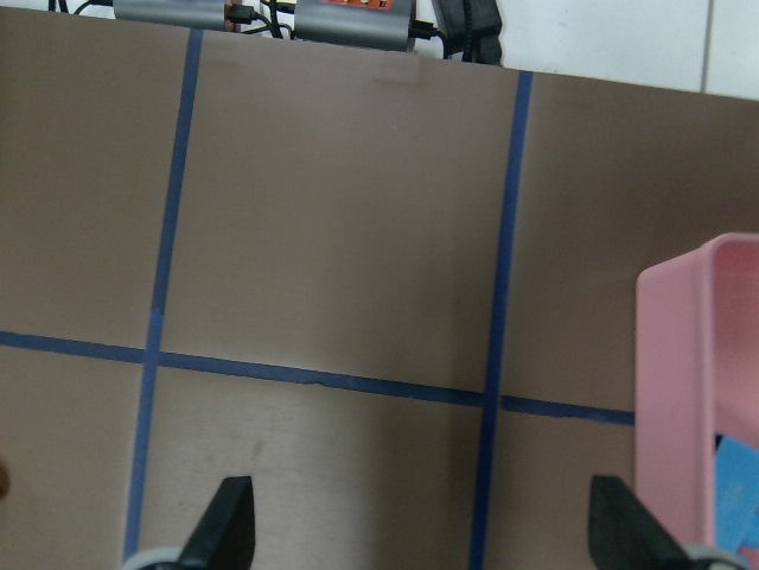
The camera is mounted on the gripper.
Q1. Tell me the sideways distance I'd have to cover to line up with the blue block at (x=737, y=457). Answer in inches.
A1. 8.9 inches to the right

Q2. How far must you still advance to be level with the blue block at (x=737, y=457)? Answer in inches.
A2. 8.1 inches

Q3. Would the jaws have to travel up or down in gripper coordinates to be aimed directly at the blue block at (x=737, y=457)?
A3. down

